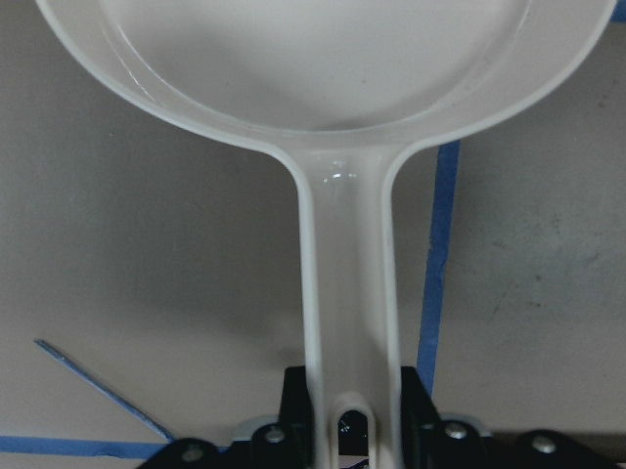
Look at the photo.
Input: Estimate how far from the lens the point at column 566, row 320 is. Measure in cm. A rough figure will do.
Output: 24 centimetres.
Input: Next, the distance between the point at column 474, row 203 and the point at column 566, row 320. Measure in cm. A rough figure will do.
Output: 8 centimetres.
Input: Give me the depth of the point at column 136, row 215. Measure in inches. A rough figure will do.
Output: 9 inches.
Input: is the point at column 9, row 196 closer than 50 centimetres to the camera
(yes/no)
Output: Yes.
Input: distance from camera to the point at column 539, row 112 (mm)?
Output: 223 millimetres.
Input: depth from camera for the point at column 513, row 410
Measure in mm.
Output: 253 millimetres.
